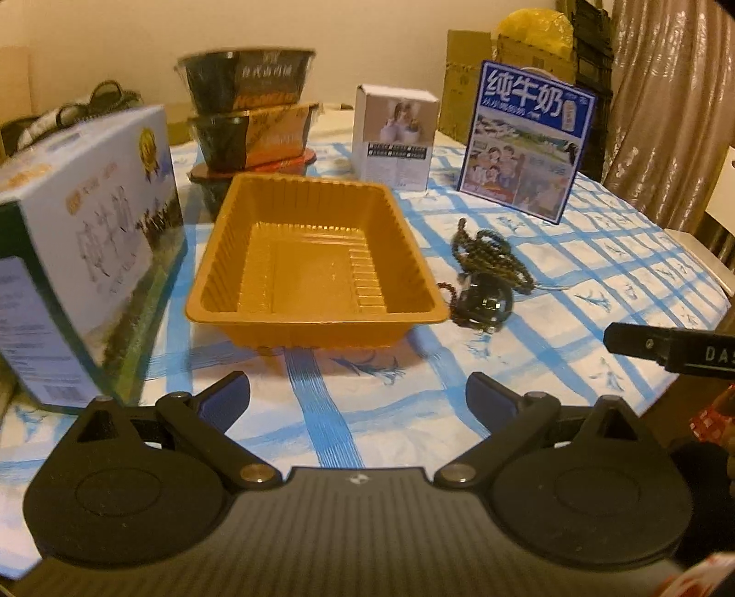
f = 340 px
At what distance from the camera does point (513, 179) appear?
592 mm
does the camera sit more than 1000 mm from the blue milk carton at pixel (523, 142)
Write 1 for yes and 0 for no.
0
For this photo, is the small white box at pixel (395, 137) or the empty orange plastic tray at pixel (317, 266) closer to the camera?
the empty orange plastic tray
How far does point (269, 276) lie from the point of view of this shot?
383 mm
Which of point (316, 326) and point (606, 158) is at the front, depth-wise?
point (316, 326)
Distance of the small white box at pixel (395, 137) relative to the empty orange plastic tray at pixel (317, 266)?
308 mm
Compare the depth of point (328, 109) and point (279, 241). Which is farther?
point (328, 109)
Could you estimate how far point (508, 220) is from the camera?
569 mm
